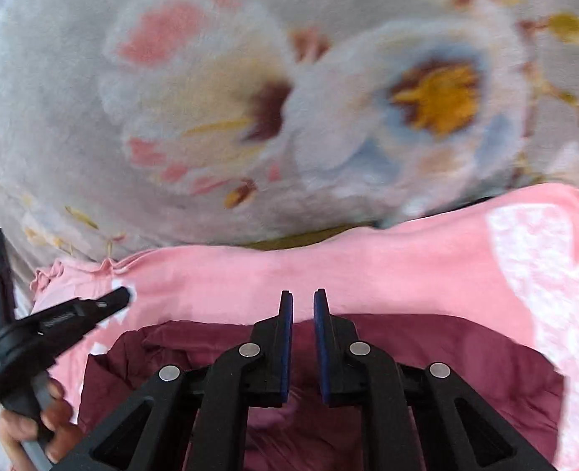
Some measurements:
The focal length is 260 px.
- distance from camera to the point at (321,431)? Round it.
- 0.14 metres
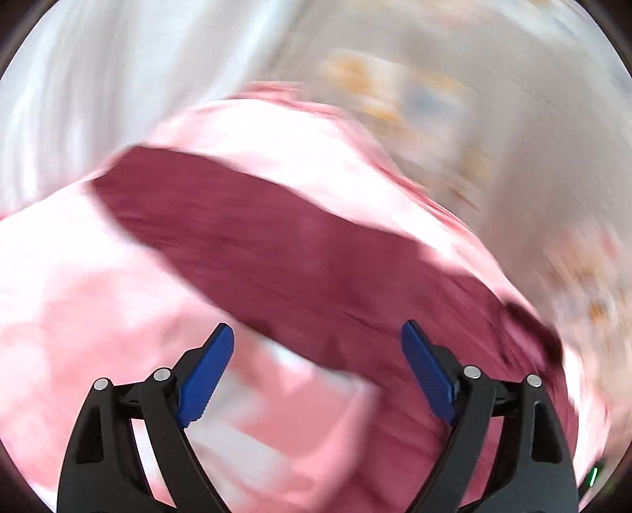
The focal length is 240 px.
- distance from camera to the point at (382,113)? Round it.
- 0.41 metres
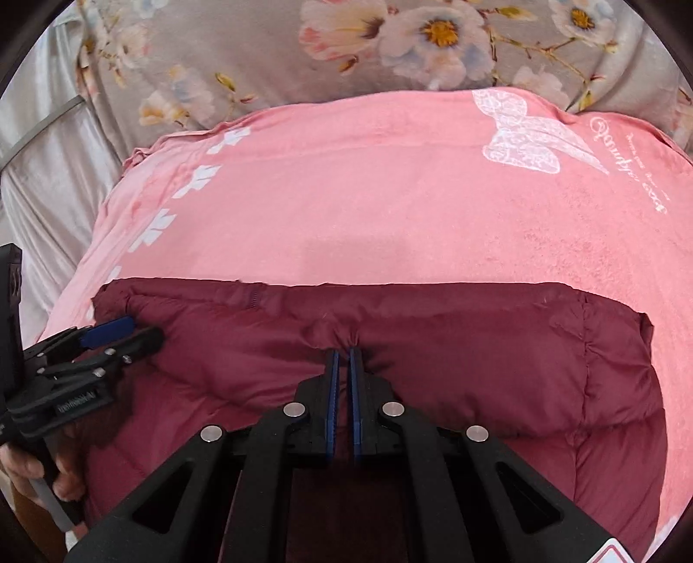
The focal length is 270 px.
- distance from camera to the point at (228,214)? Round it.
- 0.33 metres
